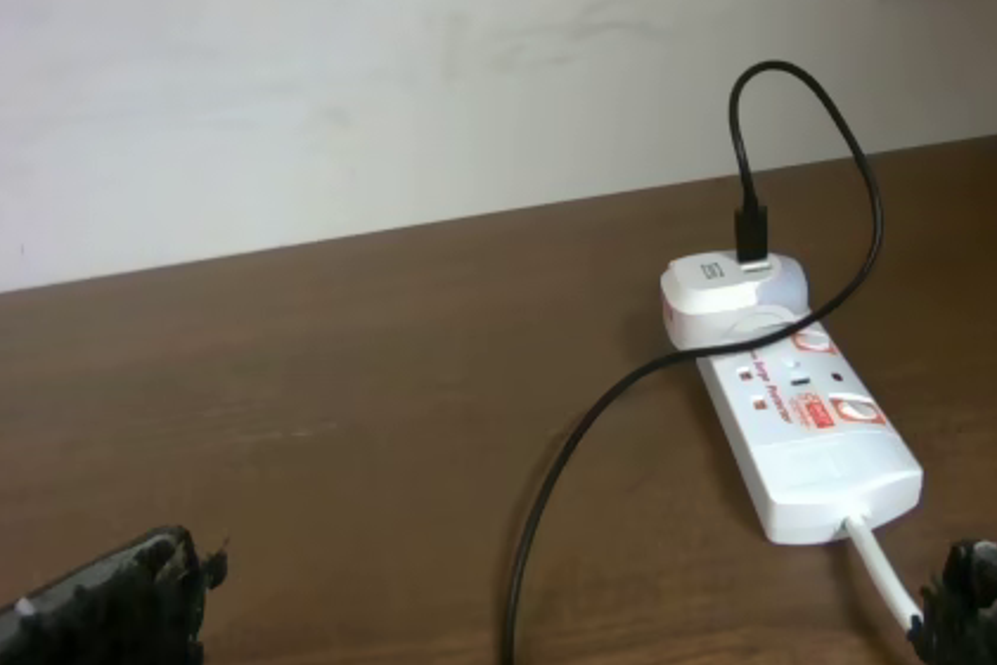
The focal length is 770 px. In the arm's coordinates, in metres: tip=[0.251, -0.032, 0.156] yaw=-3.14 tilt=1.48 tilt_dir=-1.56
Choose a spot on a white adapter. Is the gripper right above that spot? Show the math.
White adapter: at (714, 292)
Going straight down, the gripper lands: below the image
Gap right in the image ≈ 0.050 m
Gap up in the image ≈ 0.256 m
Image right, in the arm's axes = (cos(yaw), sin(yaw)) = (cos(-3.14), sin(-3.14)) = (-1.000, -0.002)
Image up, in the arm's axes = (-sin(yaw), cos(yaw)) = (0.002, -1.000)
Move = gap right * image right + gap up * image up = 0.050 * (-1.000, -0.002) + 0.256 * (0.002, -1.000) = (-0.049, -0.256) m
New position = tip + move = (0.251, -0.032) + (-0.049, -0.256) = (0.202, -0.288) m
Distance to move = sqrt((-0.049)^2 + (-0.256)^2) = 0.261 m
Lined up (within 0.02 m)? 0.261 >= 0.02, so no
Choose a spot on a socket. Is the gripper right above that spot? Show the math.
Socket: at (808, 422)
Going straight down, the gripper lands: below the image
Gap right in the image ≈ 0.079 m
Gap up in the image ≈ 0.191 m
Image right, in the arm's axes = (cos(yaw), sin(yaw)) = (cos(-3.14), sin(-3.14)) = (-1.000, -0.002)
Image up, in the arm's axes = (-sin(yaw), cos(yaw)) = (0.002, -1.000)
Move = gap right * image right + gap up * image up = 0.079 * (-1.000, -0.002) + 0.191 * (0.002, -1.000) = (-0.079, -0.191) m
New position = tip + move = (0.251, -0.032) + (-0.079, -0.191) = (0.172, -0.223) m
Distance to move = sqrt((-0.079)^2 + (-0.191)^2) = 0.207 m
Lined up (within 0.02 m)? 0.207 >= 0.02, so no
